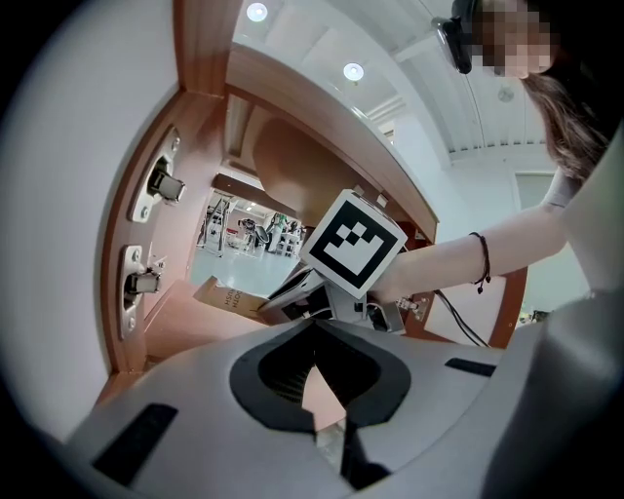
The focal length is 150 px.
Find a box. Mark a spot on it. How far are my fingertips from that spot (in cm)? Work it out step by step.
Where the fingertips would meet: at (323, 314), depth ≈ 11.0 cm
Box: at (356, 240), depth ≈ 11.1 cm
Forward = object depth - fingertip depth = 11.1 - 11.0 = 0.1 cm
Right of the fingertips ≈ 2.5 cm
Down from the fingertips ≈ -5.9 cm
Straight-line distance = √(forward² + right² + down²) = √(0.1² + 2.5² + (-5.9)²) = 6.4 cm
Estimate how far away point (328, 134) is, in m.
0.13
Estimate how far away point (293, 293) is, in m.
0.15
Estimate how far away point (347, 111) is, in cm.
14.5
